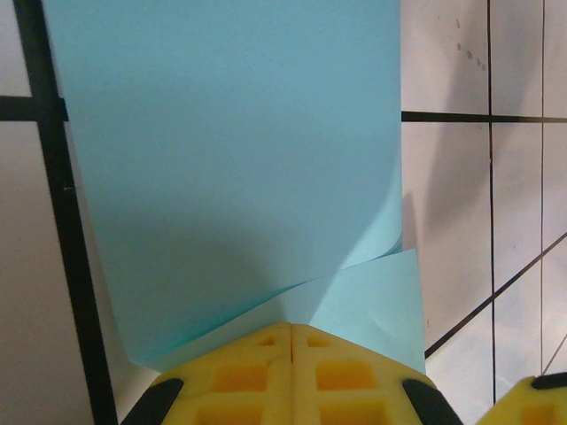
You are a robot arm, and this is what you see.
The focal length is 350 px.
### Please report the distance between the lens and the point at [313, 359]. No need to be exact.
7 cm

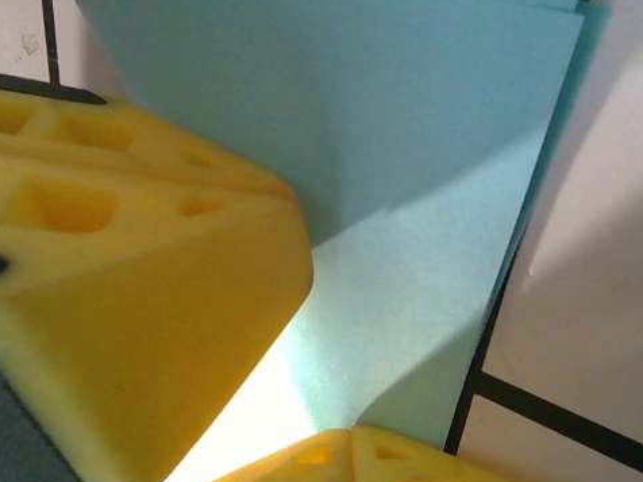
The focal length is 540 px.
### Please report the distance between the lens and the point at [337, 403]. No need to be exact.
9 cm

